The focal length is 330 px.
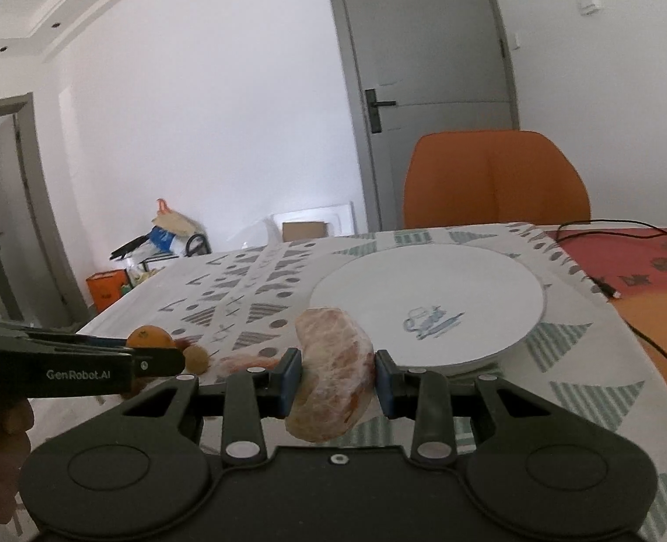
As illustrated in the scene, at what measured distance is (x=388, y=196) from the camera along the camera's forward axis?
1686mm

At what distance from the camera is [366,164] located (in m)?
1.64

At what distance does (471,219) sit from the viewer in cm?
71.3

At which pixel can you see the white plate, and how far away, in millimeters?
(461,273), 321 millimeters

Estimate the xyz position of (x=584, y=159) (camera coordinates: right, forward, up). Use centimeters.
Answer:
(91.3, 88.2, 41.4)

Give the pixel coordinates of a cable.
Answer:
[602, 228]

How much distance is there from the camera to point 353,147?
63.79 inches

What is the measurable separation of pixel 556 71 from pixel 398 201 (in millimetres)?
1053

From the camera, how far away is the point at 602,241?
1.260 ft

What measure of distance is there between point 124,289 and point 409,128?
2150mm

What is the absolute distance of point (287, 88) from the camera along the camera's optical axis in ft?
5.04

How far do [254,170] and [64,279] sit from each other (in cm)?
198.1

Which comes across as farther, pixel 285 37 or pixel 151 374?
pixel 285 37

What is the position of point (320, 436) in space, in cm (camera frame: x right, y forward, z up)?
(-0.5, 11.7, -6.5)

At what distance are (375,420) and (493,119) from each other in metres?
1.71

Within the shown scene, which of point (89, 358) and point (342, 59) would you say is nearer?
point (89, 358)

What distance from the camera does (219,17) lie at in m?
1.39

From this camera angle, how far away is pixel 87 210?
2032mm

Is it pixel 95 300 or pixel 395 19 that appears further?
pixel 95 300
